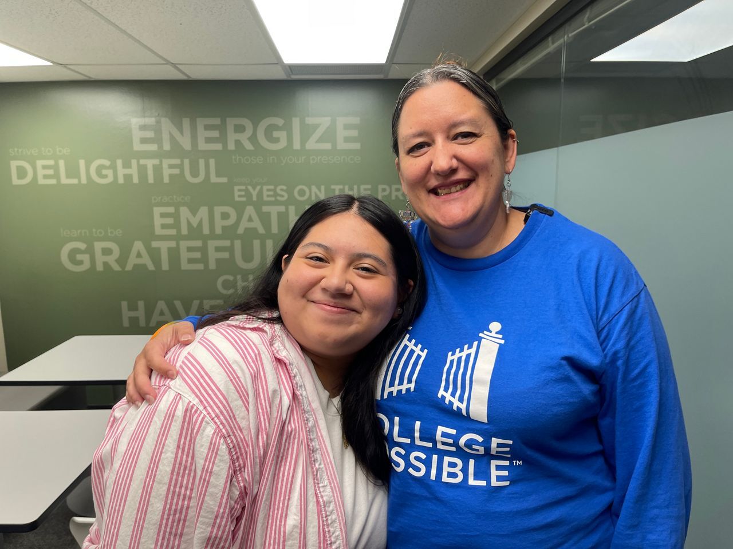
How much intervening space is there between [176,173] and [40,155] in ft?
3.71

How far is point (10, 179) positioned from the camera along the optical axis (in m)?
3.99

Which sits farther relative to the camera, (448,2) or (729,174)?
(448,2)

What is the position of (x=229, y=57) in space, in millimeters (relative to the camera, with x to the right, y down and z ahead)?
(-945, -1504, 3232)

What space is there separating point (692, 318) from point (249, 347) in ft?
4.58

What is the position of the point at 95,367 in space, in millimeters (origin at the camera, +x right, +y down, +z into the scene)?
(-1625, 559, 2805)

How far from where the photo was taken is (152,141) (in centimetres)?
397

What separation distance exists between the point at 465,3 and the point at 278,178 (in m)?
2.19

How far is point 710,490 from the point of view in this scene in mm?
1471

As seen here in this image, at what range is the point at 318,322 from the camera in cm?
106

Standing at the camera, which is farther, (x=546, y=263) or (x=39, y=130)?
(x=39, y=130)

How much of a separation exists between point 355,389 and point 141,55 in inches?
121

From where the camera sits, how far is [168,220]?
407 cm

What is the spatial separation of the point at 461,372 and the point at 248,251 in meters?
3.44

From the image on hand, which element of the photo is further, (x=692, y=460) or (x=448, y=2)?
(x=448, y=2)

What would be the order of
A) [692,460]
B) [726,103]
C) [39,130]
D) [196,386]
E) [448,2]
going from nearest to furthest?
[196,386] → [726,103] → [692,460] → [448,2] → [39,130]

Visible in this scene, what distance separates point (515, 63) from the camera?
314cm

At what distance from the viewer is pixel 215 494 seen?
873 mm

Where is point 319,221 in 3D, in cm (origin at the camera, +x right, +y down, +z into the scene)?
(-12, -13, 118)

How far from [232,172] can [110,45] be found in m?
1.31

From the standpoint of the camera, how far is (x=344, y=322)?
1066 mm

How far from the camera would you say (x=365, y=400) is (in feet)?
3.70

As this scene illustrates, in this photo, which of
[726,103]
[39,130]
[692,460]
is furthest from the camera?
[39,130]
